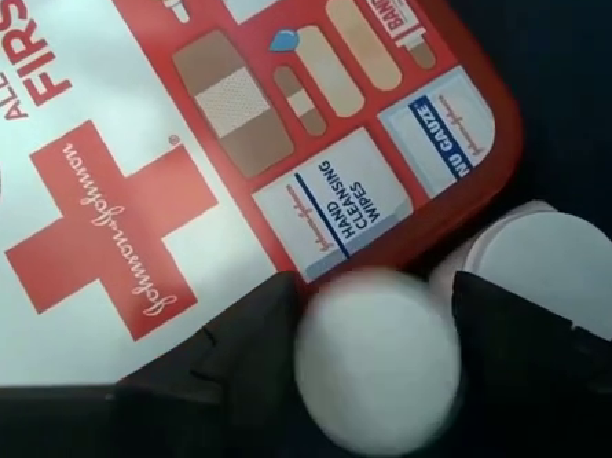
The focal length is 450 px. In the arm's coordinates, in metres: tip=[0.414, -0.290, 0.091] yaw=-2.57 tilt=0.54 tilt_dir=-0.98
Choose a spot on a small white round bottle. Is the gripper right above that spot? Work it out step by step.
Small white round bottle: pixel (380, 359)
Where the gripper would land: (383, 289)
Offset right in the picture ≈ -0.002 m
Offset up in the picture ≈ -0.014 m
Picture right, in the arm's axes = (cos(yaw), sin(yaw)) = (cos(-2.57), sin(-2.57)) = (-0.841, -0.541)
Picture up, in the arm's axes = (-sin(yaw), cos(yaw)) = (0.541, -0.841)
Move = offset right * picture right + offset up * picture up = -0.002 * (-0.841, -0.541) + (-0.014) * (0.541, -0.841) = (-0.006, 0.013) m
Goal = tip + move = (0.414, -0.290) + (-0.006, 0.013) = (0.408, -0.277) m
Length of the move = sqrt((-0.006)^2 + 0.013^2) = 0.014 m
Lined up (within 0.02 m)? 0.014 < 0.02, so yes
